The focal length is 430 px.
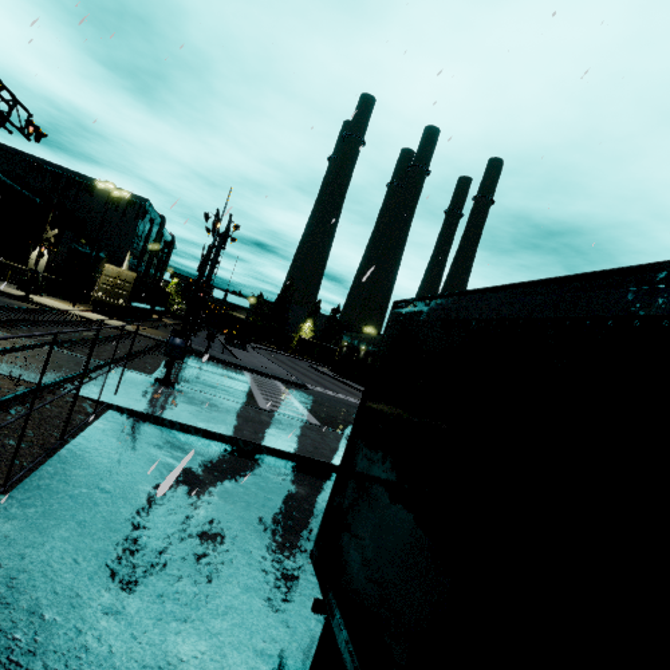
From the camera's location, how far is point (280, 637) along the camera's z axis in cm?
481

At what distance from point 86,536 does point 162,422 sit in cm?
563

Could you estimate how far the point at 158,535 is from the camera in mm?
5987

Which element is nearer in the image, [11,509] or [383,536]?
[383,536]

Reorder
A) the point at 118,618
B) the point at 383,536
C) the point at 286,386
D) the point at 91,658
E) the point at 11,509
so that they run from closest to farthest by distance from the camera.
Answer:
the point at 383,536 → the point at 91,658 → the point at 118,618 → the point at 11,509 → the point at 286,386

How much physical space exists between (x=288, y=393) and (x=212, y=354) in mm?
9055

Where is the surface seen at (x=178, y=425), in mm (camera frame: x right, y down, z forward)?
(-3959, 2290, 10515)

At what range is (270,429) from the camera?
13.2 meters

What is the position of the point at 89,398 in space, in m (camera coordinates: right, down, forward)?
(-5.93, 1.54, 9.94)

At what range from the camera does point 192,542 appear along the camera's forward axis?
6126 millimetres

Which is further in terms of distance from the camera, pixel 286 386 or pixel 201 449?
pixel 286 386

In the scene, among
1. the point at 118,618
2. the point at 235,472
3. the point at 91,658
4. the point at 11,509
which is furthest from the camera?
the point at 235,472

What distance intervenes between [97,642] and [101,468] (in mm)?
3466

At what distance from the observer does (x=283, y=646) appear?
4.67 meters

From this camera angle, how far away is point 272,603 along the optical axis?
537cm

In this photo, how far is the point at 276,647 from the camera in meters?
4.61

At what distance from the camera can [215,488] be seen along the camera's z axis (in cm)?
830

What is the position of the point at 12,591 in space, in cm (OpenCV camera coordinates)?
(-292, 232, 365)

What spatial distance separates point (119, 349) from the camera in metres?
20.3

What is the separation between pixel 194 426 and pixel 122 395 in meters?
2.30

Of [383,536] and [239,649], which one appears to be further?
[239,649]

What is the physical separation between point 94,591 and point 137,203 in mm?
65103

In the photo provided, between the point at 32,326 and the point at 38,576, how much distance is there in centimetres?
1770
